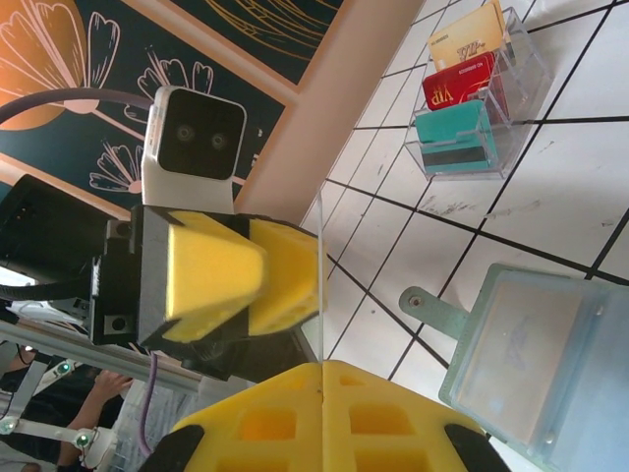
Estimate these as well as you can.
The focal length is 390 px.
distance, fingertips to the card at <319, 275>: 6.0 cm
